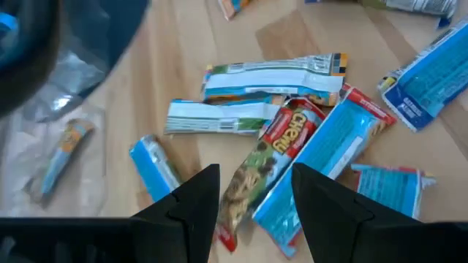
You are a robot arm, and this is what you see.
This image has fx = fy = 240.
(1) Where, left or right, would the long blue bar @ [328, 164] be in a top-bottom flipped copy of the picture?
Solution: right
(2) Suppose the picture is rotated 180 degrees. Which side of the gripper would the long blue bar @ [328, 164] then be on, left or right?
Solution: left
